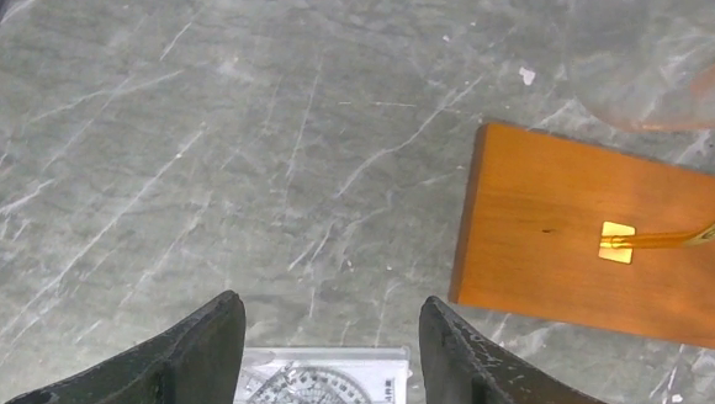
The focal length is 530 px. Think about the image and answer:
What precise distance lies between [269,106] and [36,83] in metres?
0.139

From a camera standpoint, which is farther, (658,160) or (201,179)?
(658,160)

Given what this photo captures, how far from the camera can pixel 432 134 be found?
361mm

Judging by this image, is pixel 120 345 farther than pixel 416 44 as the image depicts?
No

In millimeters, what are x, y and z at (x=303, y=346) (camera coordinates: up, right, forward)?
(-93, -34, 335)

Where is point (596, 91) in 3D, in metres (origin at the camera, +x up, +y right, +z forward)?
(0.078, 0.171, 0.386)

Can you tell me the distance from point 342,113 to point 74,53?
0.549ft

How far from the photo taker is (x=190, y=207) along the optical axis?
0.330 metres

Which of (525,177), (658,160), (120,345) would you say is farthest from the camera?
(658,160)

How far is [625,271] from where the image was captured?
357mm

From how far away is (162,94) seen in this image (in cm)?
33.3

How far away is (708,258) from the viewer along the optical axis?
369mm

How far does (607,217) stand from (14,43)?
0.389m

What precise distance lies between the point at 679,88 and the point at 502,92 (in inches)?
5.52

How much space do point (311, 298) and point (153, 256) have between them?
101 mm

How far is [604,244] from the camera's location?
0.355m

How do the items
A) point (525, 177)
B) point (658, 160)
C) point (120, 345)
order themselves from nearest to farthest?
point (120, 345), point (525, 177), point (658, 160)

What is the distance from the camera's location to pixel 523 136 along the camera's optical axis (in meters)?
0.351

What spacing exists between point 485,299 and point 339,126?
146mm

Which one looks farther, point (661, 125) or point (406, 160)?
point (661, 125)

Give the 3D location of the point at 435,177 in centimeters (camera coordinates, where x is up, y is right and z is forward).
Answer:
(1.6, 5.2, 35.9)

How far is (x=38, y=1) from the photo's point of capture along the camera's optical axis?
0.325m

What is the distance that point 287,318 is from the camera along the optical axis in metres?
0.335
